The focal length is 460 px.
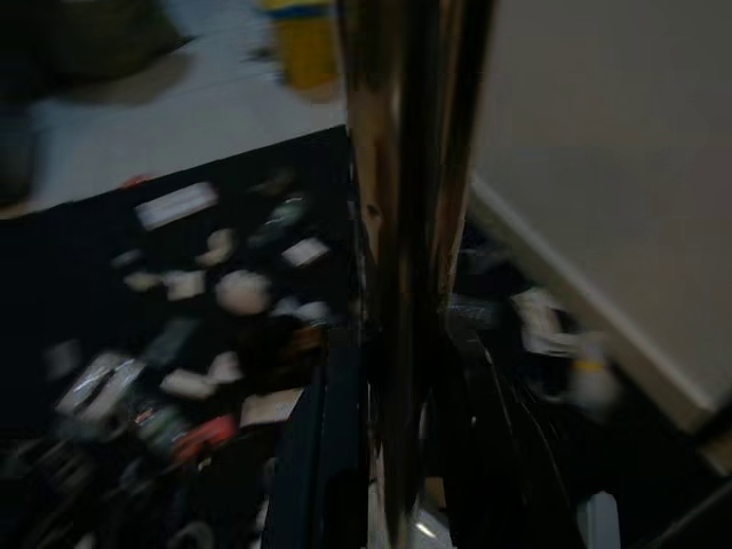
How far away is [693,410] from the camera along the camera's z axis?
0.814 m

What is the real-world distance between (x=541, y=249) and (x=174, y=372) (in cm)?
81.1

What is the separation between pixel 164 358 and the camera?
3.096 ft

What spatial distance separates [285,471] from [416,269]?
0.122ft

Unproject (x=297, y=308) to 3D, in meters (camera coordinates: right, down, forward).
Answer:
(-0.159, 0.059, 1.027)

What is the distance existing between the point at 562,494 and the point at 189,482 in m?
0.854

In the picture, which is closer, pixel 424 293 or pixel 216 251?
pixel 424 293

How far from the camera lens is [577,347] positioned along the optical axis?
0.898m

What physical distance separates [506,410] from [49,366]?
1.113 m

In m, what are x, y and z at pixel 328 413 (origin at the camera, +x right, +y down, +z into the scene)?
(-0.007, 0.021, 0.074)

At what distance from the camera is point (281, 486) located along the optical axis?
0.065m

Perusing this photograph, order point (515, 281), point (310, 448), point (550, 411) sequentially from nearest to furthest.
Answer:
point (310, 448)
point (550, 411)
point (515, 281)

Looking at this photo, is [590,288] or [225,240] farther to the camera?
[225,240]

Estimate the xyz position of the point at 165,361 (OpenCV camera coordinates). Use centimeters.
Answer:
(-41.4, 16.2, 93.8)

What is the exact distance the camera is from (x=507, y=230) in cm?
112.3

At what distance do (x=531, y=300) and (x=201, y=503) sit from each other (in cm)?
72.9

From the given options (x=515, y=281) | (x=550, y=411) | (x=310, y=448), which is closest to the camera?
(x=310, y=448)

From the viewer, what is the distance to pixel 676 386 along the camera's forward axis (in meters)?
0.828

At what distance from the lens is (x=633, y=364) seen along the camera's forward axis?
2.962 feet

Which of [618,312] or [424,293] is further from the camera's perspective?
[618,312]

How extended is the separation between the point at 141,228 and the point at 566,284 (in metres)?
1.053

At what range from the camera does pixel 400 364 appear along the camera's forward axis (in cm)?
8.9

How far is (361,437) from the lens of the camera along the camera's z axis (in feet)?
0.230
